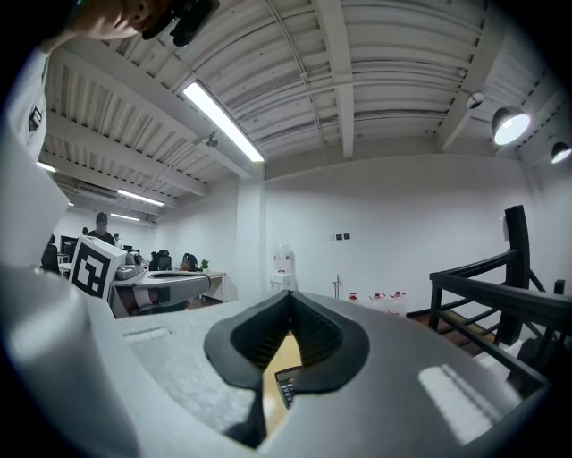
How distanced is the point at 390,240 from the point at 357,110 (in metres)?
1.79

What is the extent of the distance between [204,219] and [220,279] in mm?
1470

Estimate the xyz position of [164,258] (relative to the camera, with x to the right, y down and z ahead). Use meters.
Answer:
(-3.065, 0.862, 2.642)

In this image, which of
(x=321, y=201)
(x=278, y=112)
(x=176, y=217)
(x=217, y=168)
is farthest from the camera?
(x=176, y=217)

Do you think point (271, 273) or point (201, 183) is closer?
point (271, 273)

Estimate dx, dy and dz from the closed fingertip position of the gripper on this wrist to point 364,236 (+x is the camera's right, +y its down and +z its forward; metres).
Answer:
(1.067, 0.115, 1.620)

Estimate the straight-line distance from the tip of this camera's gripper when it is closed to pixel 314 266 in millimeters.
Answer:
1929

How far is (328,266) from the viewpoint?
1.84 m

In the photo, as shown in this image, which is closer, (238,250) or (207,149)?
(207,149)

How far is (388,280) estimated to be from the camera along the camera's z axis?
1495mm

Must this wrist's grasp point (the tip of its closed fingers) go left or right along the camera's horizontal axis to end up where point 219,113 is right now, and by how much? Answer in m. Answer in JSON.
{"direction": "left", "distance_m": 0.586}

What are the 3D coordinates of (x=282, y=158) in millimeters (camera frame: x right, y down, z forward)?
(-91, -1246, 2417)

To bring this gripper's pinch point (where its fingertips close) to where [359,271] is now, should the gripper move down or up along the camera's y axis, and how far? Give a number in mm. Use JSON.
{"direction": "down", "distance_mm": 589}

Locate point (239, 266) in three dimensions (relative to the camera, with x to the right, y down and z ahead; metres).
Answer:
(-0.824, 0.707, 2.168)

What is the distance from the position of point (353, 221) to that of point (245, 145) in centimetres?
171.2

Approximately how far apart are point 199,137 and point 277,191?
4.754 feet

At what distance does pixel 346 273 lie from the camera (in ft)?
5.67

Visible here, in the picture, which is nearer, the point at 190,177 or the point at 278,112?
the point at 278,112

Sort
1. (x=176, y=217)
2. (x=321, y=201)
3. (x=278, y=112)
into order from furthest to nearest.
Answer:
(x=176, y=217) > (x=321, y=201) > (x=278, y=112)

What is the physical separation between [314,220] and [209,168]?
2.34 metres

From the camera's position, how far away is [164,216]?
3.90 metres

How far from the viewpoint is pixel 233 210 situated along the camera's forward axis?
8.674ft

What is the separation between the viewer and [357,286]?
163.5cm

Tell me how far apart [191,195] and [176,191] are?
0.45 meters

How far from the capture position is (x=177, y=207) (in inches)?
139.75

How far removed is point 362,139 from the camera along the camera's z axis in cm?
183.1

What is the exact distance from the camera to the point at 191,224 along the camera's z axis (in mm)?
3119
